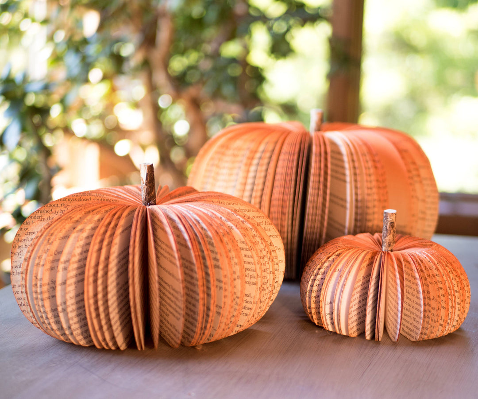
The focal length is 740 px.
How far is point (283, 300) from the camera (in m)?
0.531
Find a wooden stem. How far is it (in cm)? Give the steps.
Pixel: (148, 184)
Opposite edges: (146, 164), (148, 205)
Span in pixels = sqrt((148 - 146)**2 + (205 - 164)**2) = 41 px
Physical span ~ 2.7 cm
Depth = focal length * physical span / span in pixels = 740 * 2.7 / 41 = 48.7 cm
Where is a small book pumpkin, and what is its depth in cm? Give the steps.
Pixel: (147, 266)
Opposite edges: (13, 269), (284, 262)
Span in pixels = sqrt((284 - 13)**2 + (269 - 262)**2) = 271 px
Physical span ~ 16.3 cm
Depth = focal length * physical span / span in pixels = 740 * 16.3 / 271 = 44.5 cm
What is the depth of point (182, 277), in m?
0.437
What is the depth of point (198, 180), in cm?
58.1
